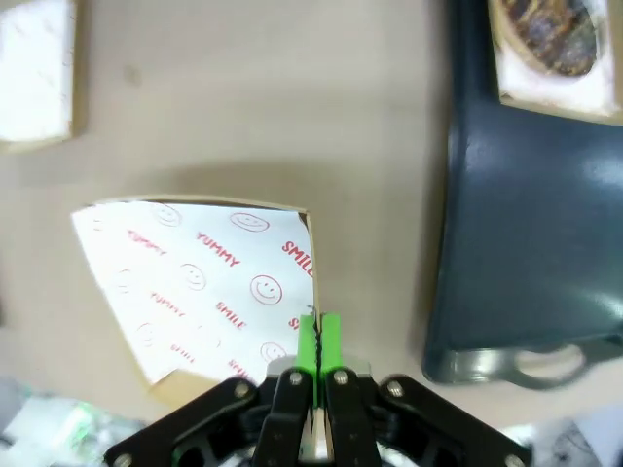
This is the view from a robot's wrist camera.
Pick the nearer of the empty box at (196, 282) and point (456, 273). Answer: That's the empty box at (196, 282).
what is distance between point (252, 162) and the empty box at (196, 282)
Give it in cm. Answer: The distance is about 10.7 cm.
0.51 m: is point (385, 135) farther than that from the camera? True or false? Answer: false
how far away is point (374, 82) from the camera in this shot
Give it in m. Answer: It's 0.222 m away.
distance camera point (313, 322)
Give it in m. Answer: Point (313, 322) sits about 0.144 m away.
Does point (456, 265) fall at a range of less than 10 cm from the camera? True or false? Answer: false
